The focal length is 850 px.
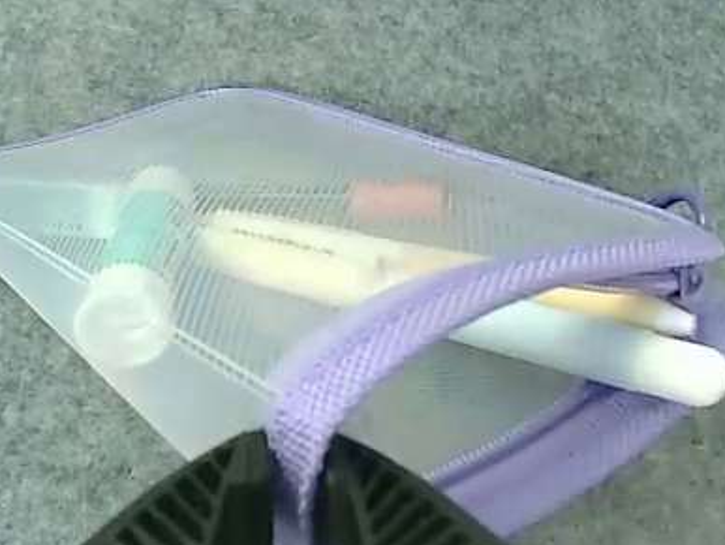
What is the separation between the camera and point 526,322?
0.17 meters

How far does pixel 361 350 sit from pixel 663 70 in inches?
11.14

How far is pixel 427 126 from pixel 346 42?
0.150 ft

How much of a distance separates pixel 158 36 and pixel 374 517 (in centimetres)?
26.0

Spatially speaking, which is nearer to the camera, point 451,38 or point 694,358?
point 694,358

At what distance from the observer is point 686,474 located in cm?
32.9

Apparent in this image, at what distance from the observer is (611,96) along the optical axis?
1.168 feet

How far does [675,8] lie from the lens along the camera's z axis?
370 millimetres

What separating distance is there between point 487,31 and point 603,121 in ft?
0.20

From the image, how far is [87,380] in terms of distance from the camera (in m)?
0.29

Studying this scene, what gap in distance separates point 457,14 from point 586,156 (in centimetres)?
7.8

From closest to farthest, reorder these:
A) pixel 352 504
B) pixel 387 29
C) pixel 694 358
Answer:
1. pixel 352 504
2. pixel 694 358
3. pixel 387 29

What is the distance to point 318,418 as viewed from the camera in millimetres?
124

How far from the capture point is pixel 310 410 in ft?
0.41

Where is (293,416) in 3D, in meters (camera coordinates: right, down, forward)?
(-0.010, 0.022, 0.126)

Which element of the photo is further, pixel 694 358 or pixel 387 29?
pixel 387 29

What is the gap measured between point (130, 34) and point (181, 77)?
0.02 m

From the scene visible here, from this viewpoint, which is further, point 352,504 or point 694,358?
point 694,358

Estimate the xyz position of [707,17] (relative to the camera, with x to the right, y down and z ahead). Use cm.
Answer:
(14.7, -10.8, 37.3)

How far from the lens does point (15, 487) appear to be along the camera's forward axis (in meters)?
0.28

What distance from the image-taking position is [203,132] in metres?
0.28

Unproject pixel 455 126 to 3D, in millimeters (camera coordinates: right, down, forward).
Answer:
(37, -57, 340)

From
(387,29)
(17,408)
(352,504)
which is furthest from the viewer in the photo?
(387,29)
